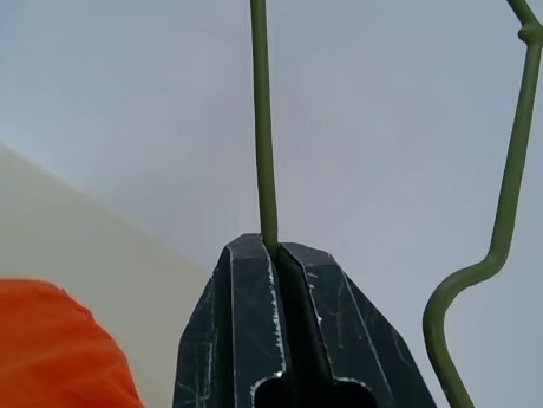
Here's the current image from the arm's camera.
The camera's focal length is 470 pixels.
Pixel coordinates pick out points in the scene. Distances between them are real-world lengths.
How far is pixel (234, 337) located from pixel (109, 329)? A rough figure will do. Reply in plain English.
roughly 36 cm
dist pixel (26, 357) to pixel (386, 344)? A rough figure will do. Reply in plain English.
About 27 cm apart.
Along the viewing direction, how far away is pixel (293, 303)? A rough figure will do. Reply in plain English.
That's 7 cm.
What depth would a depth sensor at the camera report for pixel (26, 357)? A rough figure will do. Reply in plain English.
That's 27 cm.
